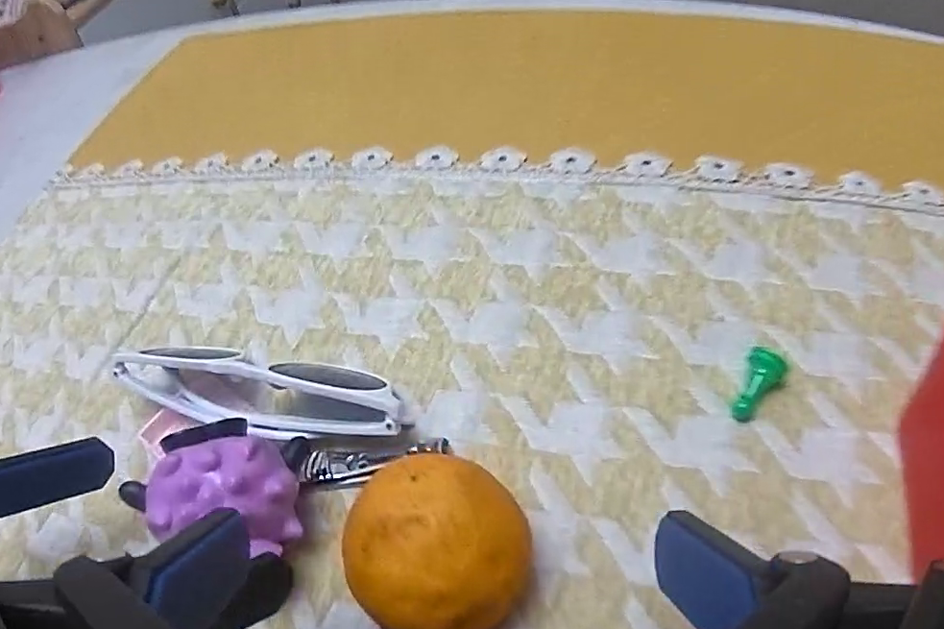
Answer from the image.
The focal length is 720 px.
[request] Which is closer: the round orange fruit, the purple grape toy at pixel (243, 474)?
[reply] The round orange fruit
[request] gripper aperture needed for the round orange fruit?
[reply] 54 millimetres
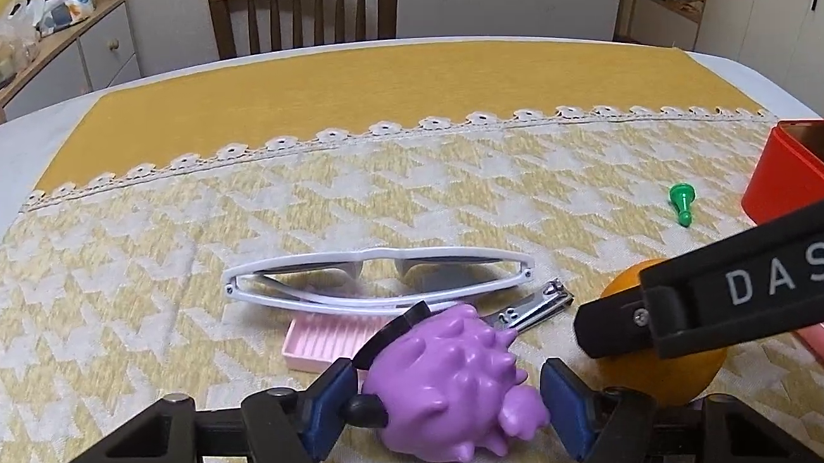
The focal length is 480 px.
[request] Which is closer: the purple spiky toy, the yellow patterned cloth at pixel (100, 308)?
[reply] The purple spiky toy
[request] gripper aperture needed for the purple spiky toy?
[reply] 39 millimetres
